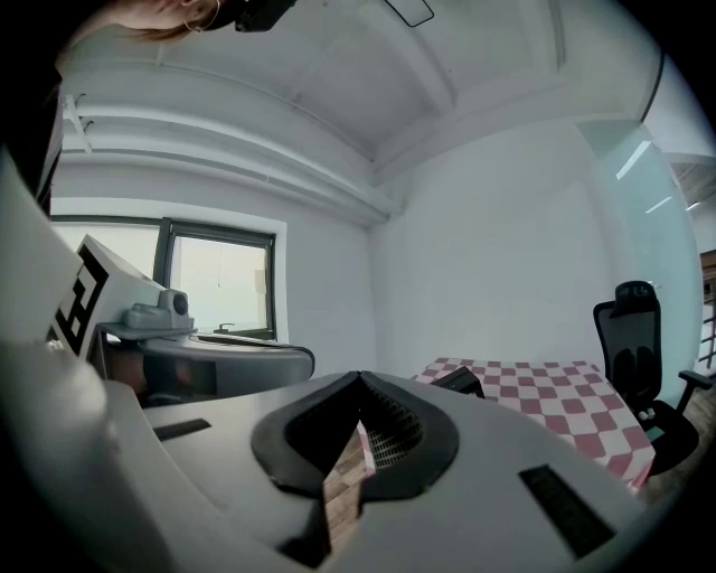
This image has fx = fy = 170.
1. Could you work out the distance between the spot at (294, 198) and the spot at (335, 293)?
A. 1.9 meters B. 0.9 meters
B
2. The spot at (294, 198) — depth?
A. 1.3 meters B. 0.9 meters
A
3. Along the viewing direction, how far away is the spot at (212, 290)?
A. 0.6 meters B. 1.1 meters C. 0.3 meters D. 0.1 meters
B
